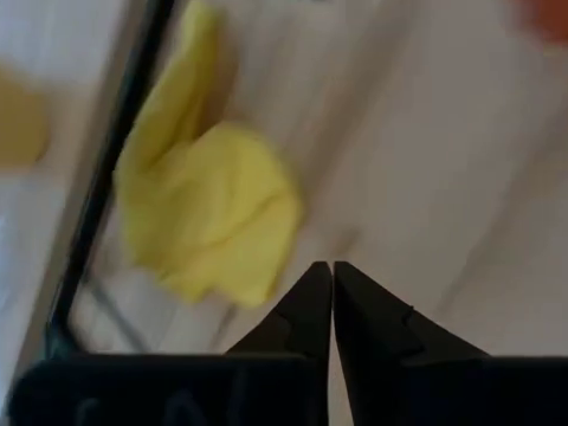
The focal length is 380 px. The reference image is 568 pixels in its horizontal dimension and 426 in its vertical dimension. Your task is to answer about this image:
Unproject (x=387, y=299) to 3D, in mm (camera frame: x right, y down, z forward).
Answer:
(22, 18, 79)

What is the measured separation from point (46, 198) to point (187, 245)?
0.441 ft

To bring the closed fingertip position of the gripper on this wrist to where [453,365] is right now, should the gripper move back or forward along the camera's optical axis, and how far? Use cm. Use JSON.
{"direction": "back", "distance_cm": 7.0}

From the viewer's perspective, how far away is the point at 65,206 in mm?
238

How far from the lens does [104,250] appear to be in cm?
48.6

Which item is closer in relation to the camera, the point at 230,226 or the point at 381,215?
the point at 381,215

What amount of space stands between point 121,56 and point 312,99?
144 mm

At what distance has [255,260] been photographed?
0.324 m

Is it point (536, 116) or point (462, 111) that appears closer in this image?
point (536, 116)

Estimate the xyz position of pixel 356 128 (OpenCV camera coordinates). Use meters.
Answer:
(0.053, -0.062, 0.279)

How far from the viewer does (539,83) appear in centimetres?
21.0

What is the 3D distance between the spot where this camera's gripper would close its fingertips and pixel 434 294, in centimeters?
15.8

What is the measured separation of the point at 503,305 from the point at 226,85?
292 mm

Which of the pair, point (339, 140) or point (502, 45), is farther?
point (339, 140)

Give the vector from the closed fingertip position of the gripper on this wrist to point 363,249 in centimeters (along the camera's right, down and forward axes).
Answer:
(4.3, 0.6, 16.3)

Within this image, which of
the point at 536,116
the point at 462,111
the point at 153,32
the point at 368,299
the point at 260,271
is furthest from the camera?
the point at 153,32

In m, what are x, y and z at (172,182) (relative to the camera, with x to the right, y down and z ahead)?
(-0.098, -0.027, 0.343)

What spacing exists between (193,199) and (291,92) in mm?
127

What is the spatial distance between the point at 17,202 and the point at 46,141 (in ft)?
0.197

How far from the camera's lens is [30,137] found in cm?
24.7

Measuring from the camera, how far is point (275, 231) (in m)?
0.314

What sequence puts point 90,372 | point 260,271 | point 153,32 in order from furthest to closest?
point 153,32 > point 260,271 > point 90,372

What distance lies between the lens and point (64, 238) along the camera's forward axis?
0.811 ft

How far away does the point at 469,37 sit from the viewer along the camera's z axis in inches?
9.21

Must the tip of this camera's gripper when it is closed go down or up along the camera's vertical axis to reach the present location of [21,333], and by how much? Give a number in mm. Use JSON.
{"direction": "down", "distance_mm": 62}

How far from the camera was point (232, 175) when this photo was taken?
1.094ft

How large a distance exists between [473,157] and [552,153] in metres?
0.041
